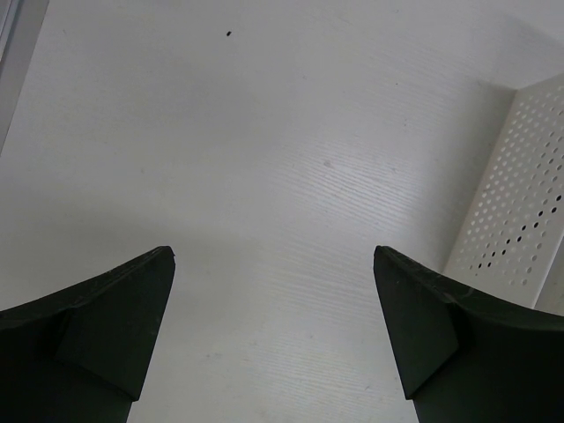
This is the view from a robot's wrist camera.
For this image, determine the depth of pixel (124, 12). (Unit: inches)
10.6

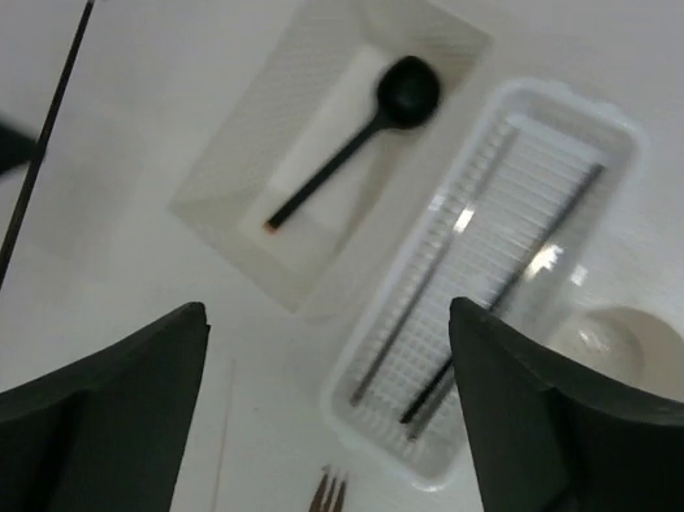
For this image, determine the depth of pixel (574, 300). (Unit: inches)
13.7

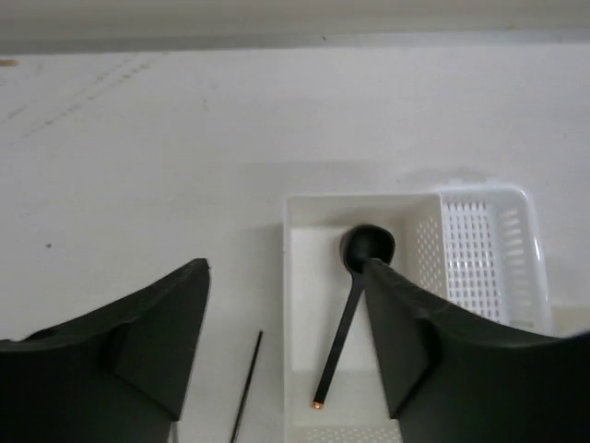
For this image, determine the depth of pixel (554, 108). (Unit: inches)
15.3

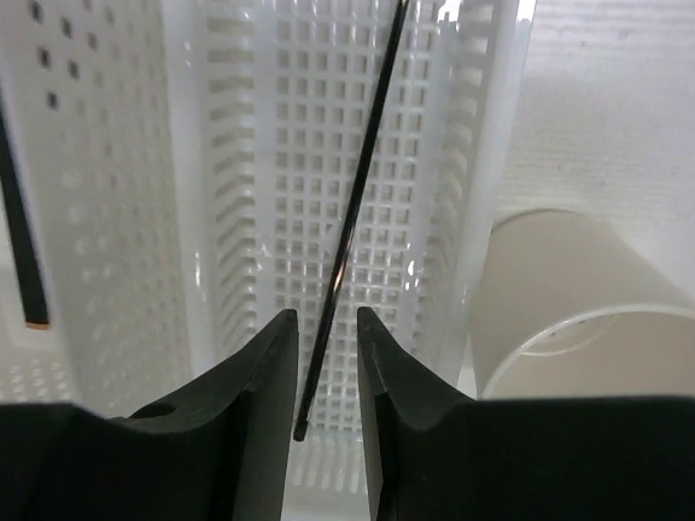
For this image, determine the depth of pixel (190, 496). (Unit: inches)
2.2

